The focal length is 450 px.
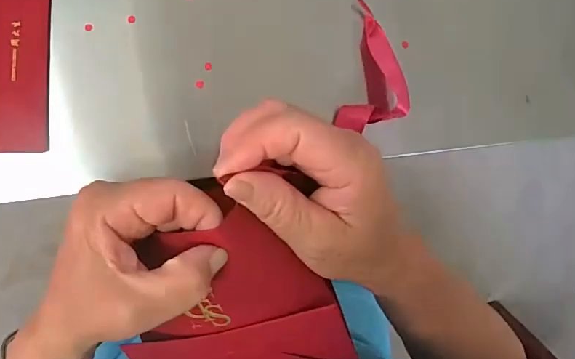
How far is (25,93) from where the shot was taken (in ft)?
0.807

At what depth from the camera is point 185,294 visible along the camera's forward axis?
0.604 ft

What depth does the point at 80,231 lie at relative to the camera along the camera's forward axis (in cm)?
18.6

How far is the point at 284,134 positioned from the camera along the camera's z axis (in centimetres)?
20.1

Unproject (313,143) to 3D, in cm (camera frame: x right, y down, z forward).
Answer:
(1.2, -1.6, 20.3)

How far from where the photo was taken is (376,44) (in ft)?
1.003

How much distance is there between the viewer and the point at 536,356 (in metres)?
0.988

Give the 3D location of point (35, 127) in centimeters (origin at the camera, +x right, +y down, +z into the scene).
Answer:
(-15.9, -3.5, 25.1)

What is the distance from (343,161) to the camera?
0.207 m

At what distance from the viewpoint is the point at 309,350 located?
0.256 meters

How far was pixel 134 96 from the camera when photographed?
27.2cm
